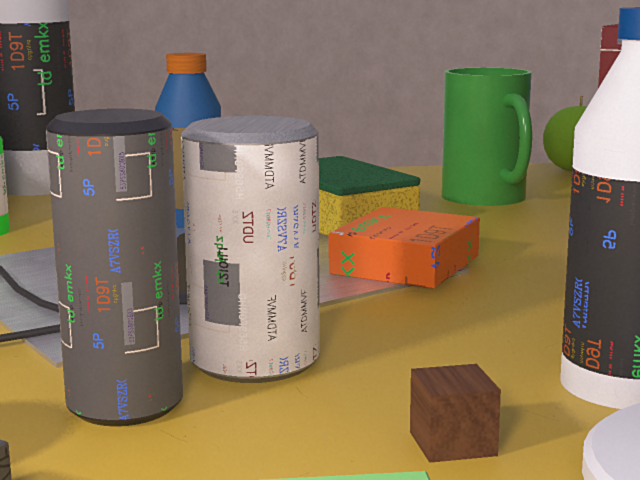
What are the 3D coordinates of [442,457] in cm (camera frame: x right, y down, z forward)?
(5.0, 8.8, 42.3)

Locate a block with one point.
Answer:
(454,412)

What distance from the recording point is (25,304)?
2.019 feet

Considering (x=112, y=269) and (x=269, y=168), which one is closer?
(x=112, y=269)

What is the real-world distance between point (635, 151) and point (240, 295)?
0.620ft

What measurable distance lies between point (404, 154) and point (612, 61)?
9.675 feet

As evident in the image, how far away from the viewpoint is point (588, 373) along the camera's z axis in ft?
1.571

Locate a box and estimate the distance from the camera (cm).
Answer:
(404,246), 64.3 cm

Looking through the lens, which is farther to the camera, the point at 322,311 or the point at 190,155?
the point at 322,311

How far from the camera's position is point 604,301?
1.528ft

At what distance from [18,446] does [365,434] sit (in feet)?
0.483

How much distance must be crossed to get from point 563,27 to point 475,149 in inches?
98.70

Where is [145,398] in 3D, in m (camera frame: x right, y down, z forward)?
(-0.076, 0.069, 0.454)

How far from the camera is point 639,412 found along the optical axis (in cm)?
43.6

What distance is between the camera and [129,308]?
1.448 ft

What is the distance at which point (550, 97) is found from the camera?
3296mm

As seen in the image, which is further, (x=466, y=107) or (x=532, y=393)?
(x=466, y=107)

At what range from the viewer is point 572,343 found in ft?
1.594

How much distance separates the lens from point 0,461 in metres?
0.363
